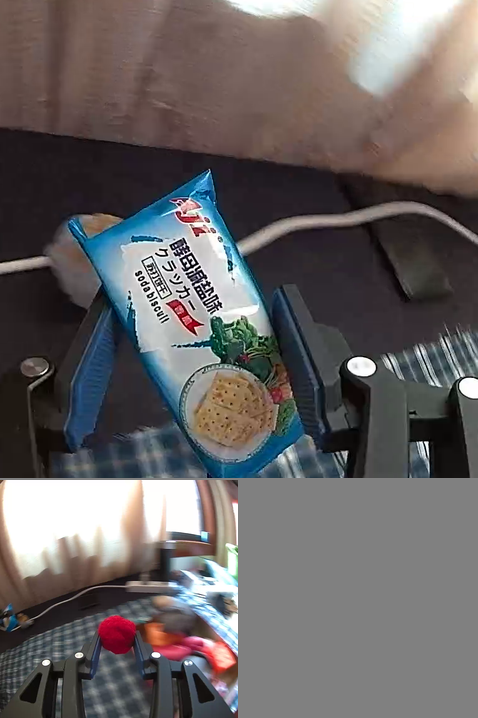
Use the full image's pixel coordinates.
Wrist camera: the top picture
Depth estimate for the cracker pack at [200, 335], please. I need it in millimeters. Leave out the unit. 104
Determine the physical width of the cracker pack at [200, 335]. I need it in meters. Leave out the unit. 0.039
